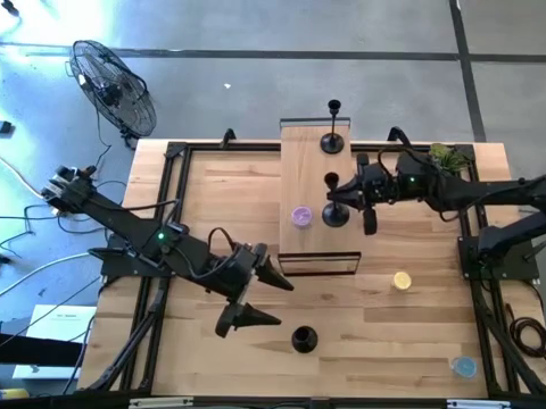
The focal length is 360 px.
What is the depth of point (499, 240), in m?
0.87
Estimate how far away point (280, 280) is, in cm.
67.2
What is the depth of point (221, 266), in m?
0.63
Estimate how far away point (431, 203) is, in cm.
75.5
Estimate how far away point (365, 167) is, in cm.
75.3
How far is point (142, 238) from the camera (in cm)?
62.8
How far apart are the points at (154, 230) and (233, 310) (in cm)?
20.3
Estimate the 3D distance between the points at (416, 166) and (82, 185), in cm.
62.3
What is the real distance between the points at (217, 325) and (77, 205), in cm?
33.4
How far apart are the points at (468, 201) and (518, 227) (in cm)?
17.3
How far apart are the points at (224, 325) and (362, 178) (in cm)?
42.3
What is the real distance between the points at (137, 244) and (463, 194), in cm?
62.8
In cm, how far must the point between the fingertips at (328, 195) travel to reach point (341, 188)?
3.6
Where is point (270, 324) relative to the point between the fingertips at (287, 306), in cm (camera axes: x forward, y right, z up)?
-2.9, -2.7, -2.3
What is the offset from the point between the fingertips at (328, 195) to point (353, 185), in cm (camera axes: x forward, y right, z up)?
-1.8, 5.5, 2.2
